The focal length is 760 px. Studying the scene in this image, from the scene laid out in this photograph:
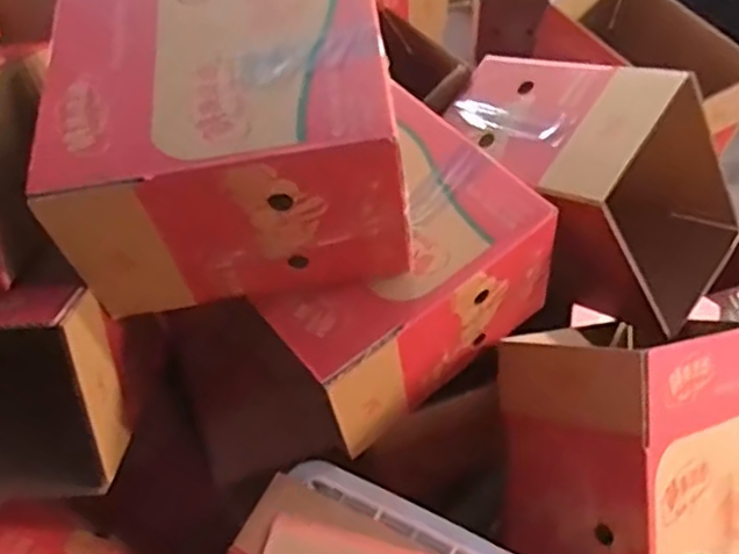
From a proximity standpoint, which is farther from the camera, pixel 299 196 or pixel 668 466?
pixel 668 466

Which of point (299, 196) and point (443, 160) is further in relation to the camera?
point (443, 160)

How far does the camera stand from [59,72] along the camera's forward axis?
62.6 cm

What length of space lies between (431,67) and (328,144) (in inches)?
29.47

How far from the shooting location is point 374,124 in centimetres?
56.5

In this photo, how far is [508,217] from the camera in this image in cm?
71.4

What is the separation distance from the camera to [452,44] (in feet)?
6.88

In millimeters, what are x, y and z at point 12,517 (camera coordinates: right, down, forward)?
(-335, 226, 700)

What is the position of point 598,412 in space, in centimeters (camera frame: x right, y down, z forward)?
(22.2, 13.2, 73.0)

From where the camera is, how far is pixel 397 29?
46.55 inches

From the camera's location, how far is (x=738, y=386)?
0.79m

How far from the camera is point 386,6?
3.746 ft

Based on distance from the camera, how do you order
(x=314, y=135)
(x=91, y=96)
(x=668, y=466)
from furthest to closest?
1. (x=668, y=466)
2. (x=91, y=96)
3. (x=314, y=135)

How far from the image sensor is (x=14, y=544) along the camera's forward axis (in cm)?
66.5

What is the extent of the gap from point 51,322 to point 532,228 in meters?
0.43

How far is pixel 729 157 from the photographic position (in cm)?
171.3

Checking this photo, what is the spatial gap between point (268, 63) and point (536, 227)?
284 millimetres

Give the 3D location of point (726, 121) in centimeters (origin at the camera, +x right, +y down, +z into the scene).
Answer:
(46.4, -20.1, 100.0)

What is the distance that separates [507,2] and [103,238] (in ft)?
4.78

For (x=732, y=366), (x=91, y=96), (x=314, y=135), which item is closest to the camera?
(x=314, y=135)

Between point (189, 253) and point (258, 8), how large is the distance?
21.8 cm

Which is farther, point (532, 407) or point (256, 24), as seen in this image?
point (532, 407)

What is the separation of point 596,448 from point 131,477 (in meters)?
0.50
